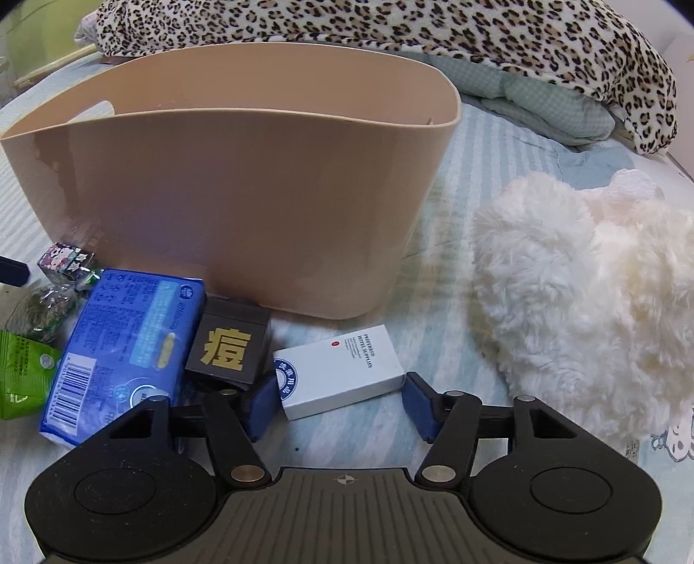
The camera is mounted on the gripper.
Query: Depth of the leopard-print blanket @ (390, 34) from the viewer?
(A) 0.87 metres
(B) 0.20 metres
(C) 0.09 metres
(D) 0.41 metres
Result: (D)
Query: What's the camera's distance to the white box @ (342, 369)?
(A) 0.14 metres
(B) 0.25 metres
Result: (A)
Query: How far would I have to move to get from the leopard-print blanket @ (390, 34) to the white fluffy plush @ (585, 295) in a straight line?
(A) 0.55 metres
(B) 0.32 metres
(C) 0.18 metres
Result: (A)
